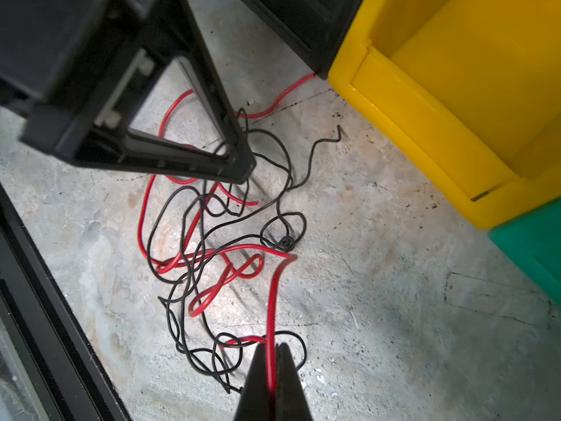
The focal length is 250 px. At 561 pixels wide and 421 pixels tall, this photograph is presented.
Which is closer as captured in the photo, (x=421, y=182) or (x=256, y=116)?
(x=421, y=182)

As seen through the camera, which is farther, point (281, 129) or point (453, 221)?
point (281, 129)

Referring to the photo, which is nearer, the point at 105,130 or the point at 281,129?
the point at 105,130

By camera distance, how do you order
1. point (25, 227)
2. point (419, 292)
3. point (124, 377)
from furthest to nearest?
point (25, 227) → point (124, 377) → point (419, 292)

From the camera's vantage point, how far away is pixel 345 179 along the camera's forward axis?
0.18 metres

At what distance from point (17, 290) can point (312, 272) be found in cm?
25.6

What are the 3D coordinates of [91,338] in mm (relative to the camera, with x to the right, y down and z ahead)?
(-152, 96, 196)

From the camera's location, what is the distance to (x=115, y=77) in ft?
0.24

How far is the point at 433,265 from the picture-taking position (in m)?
0.16

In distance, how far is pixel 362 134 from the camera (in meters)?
0.18

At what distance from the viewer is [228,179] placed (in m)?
0.13

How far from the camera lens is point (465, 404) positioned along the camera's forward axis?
5.97 inches

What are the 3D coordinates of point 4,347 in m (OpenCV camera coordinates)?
(-0.233, 0.108, 0.203)

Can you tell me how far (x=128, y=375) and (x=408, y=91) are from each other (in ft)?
0.85

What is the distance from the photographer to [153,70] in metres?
0.09

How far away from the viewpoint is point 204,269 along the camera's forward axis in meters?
0.19

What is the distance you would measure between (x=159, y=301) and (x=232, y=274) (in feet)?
0.20

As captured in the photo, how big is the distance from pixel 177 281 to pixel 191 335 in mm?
39

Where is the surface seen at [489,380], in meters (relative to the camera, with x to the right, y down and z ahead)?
(0.122, 0.094, 0.151)

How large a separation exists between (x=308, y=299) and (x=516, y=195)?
121 mm

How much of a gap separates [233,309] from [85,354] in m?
0.13

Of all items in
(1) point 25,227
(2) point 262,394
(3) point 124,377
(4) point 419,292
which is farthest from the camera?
(1) point 25,227

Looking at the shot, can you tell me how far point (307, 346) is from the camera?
169 millimetres
